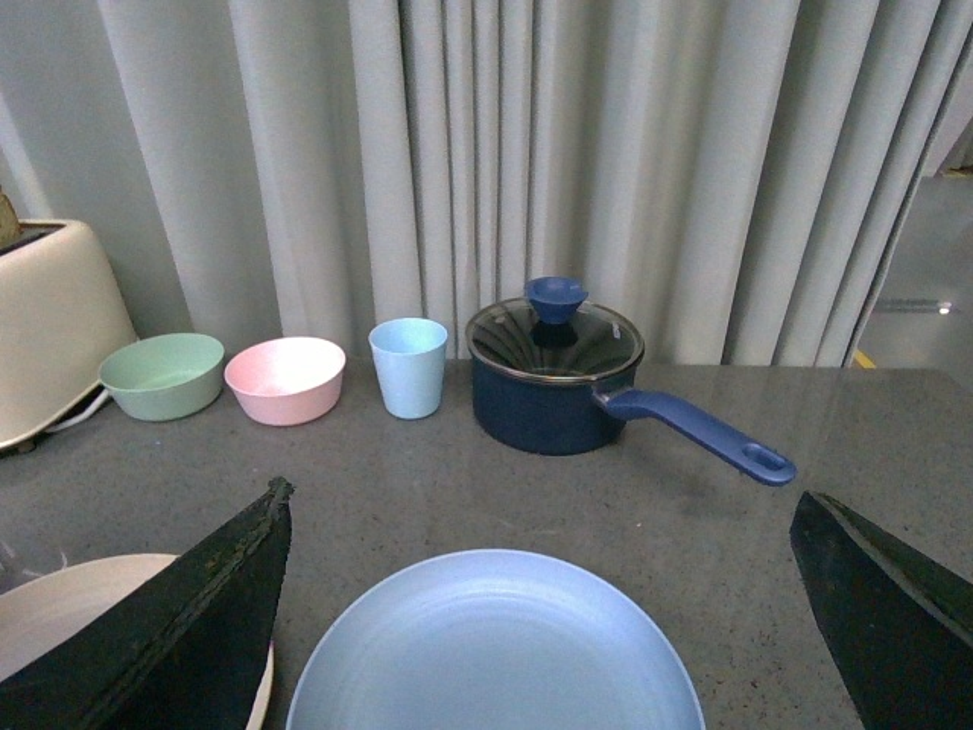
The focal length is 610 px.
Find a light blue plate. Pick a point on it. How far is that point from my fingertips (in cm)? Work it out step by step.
Where the fingertips would meet: pixel (534, 508), depth ≈ 10.0 cm
Light blue plate: pixel (493, 647), depth ≈ 38.5 cm
Ahead = object depth − fingertip depth = 38.5 − 10.0 = 28.5 cm
Right of the fingertips ≈ -0.4 cm
Down from the fingertips ≈ 15.3 cm
Straight-line distance = √(ahead² + right² + down²) = √(28.5² + (-0.4)² + 15.3²) = 32.3 cm
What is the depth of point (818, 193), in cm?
60.6
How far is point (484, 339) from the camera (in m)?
0.570
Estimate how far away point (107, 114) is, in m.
0.597
